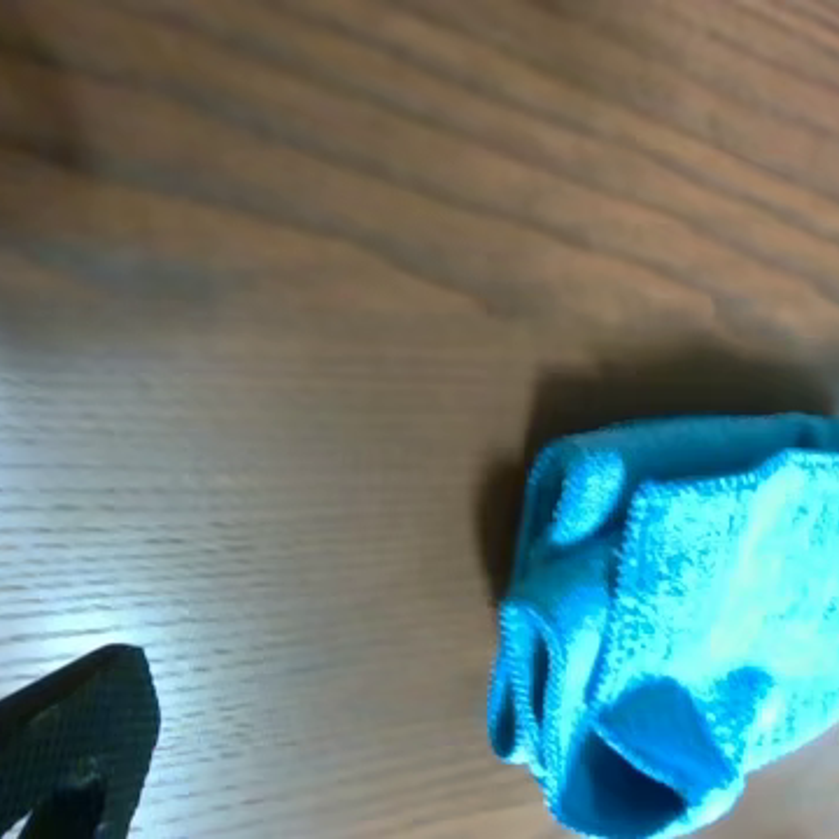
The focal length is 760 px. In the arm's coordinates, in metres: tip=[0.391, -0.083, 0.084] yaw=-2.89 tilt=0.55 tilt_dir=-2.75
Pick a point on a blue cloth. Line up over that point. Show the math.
Blue cloth: pixel (723, 527)
Spot straight below the gripper: (270, 434)
Offset right in the picture ≈ 0.105 m
Offset up in the picture ≈ -0.033 m
Picture right, in the arm's axes = (cos(yaw), sin(yaw)) = (cos(-2.89), sin(-2.89)) = (-0.969, -0.249)
Picture up, in the arm's axes = (-sin(yaw), cos(yaw)) = (0.249, -0.969)
Move = offset right * picture right + offset up * picture up = 0.105 * (-0.969, -0.249) + (-0.033) * (0.249, -0.969) = (-0.110, 0.006) m
Target = tip + move = (0.391, -0.083) + (-0.110, 0.006) = (0.281, -0.077) m
Length of the move = sqrt((-0.110)^2 + 0.006^2) = 0.110 m
Already lined up (within 0.02 m)? 0.110 >= 0.02, so no
